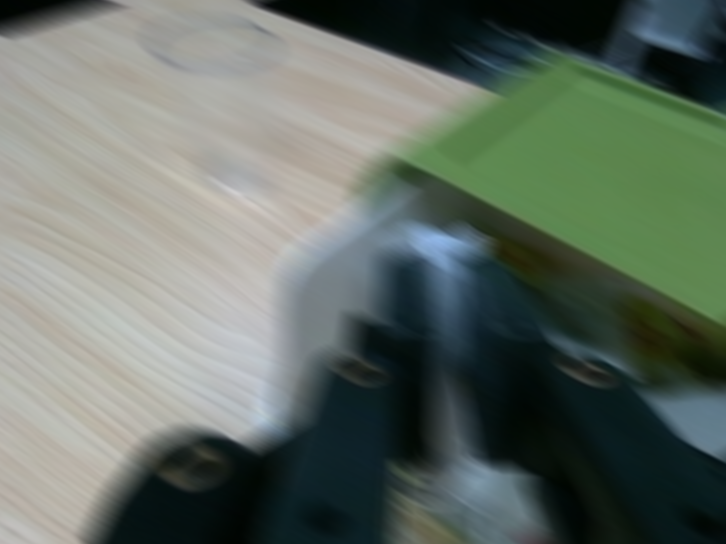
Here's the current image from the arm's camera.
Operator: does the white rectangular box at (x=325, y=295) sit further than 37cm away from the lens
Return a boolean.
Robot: false
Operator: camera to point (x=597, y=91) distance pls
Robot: Somewhere near 20.4cm.
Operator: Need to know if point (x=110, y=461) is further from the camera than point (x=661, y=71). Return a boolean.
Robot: false
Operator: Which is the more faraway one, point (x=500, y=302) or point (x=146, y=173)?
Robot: Point (x=146, y=173) is further away.
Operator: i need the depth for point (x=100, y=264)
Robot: The camera is 29.3cm from point (x=100, y=264).
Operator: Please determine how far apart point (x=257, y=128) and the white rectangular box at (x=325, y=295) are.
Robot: Close to 19.4cm.
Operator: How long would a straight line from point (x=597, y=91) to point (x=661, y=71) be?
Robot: Around 198.1cm, point to point.
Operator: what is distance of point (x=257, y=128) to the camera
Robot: The depth is 31.2cm.
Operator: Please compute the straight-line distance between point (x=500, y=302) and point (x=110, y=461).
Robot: ~20.2cm
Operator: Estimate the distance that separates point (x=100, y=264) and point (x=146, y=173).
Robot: Roughly 8.9cm in a straight line.
